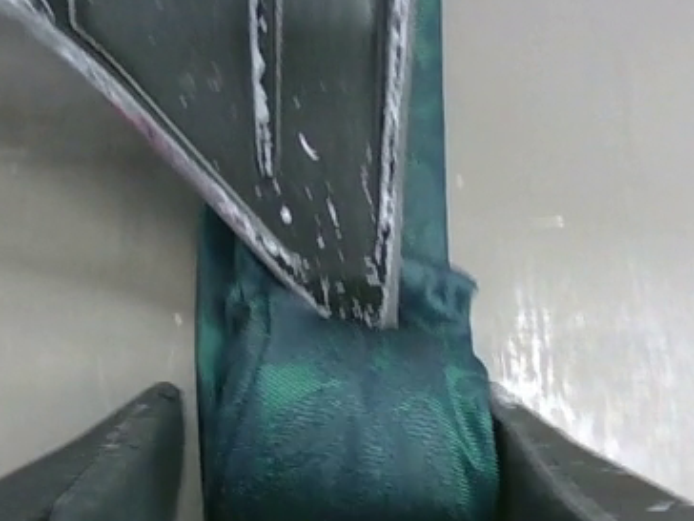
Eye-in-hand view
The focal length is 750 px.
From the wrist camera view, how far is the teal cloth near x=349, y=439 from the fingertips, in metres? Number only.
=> 0.033
